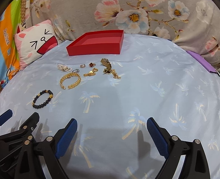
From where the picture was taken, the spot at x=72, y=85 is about 20.9 cm away.
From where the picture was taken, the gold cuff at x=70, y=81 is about 23.3 cm away.
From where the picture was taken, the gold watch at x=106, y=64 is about 27.3 cm away.
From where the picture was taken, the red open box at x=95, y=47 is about 33.9 cm away.
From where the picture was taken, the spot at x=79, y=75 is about 23.2 cm away.
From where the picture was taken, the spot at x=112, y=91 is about 19.4 cm away.
